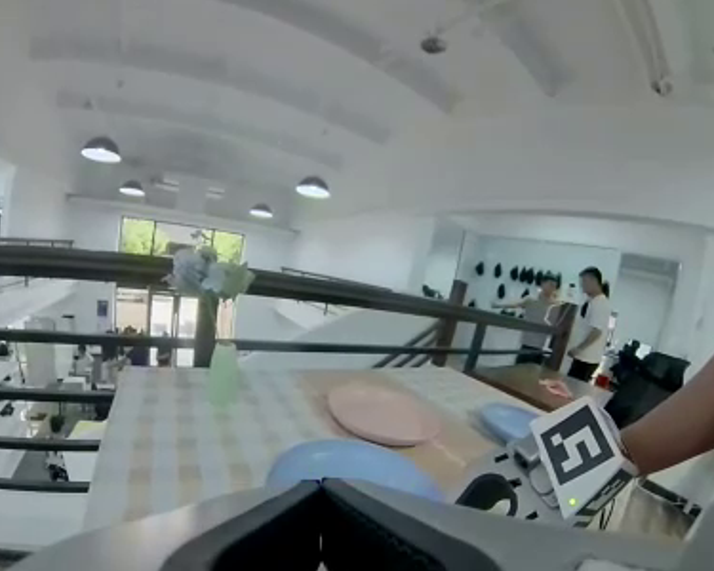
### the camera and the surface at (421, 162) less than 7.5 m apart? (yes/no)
yes

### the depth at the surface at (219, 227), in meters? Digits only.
5.803

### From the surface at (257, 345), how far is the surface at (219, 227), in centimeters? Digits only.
577.5

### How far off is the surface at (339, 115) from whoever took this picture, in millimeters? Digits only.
4018

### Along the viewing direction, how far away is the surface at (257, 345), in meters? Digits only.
0.862

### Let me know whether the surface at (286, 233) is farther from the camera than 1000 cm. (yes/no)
no

